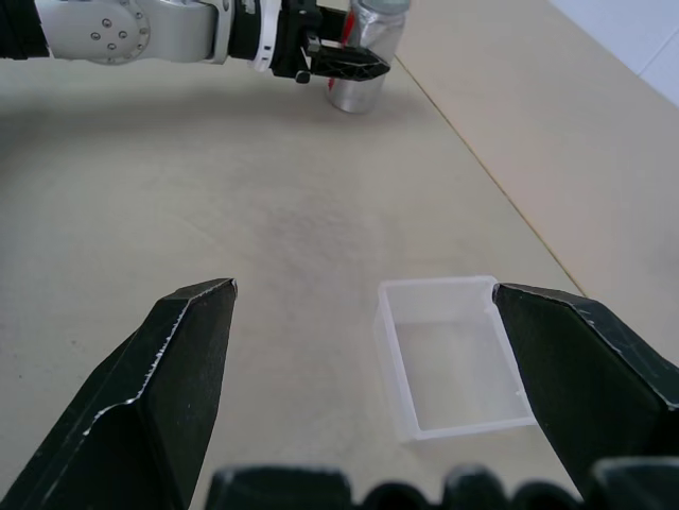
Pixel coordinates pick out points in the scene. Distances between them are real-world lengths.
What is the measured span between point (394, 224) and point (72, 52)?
0.271m

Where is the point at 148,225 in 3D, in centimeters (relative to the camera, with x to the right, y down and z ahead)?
(-12.9, -2.0, 29.0)

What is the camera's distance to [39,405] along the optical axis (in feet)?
0.695

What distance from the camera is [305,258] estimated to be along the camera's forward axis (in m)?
0.302

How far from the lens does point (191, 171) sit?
327 mm

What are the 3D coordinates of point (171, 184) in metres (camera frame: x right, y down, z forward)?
(-0.123, -0.053, 0.315)

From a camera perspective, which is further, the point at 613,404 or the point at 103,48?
the point at 103,48

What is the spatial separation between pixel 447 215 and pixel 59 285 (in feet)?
0.950

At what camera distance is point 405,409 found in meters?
0.231

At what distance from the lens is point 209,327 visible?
3.29 inches

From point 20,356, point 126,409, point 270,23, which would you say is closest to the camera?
point 126,409

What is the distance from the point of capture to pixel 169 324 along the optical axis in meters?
0.070

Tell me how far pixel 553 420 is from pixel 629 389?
21mm

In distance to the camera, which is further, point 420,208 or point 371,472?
point 420,208

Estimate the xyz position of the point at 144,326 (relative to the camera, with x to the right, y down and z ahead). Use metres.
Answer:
(-0.031, 0.012, 0.069)

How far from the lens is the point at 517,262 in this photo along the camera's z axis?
13.53 inches

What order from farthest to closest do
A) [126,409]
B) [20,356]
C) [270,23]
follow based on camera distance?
[270,23] > [20,356] > [126,409]

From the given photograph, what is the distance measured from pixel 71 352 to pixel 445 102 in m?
0.414

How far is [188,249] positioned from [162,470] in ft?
0.777

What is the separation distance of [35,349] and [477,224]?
1.074ft

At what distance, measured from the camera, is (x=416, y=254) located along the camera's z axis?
326mm

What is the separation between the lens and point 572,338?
7.3 centimetres
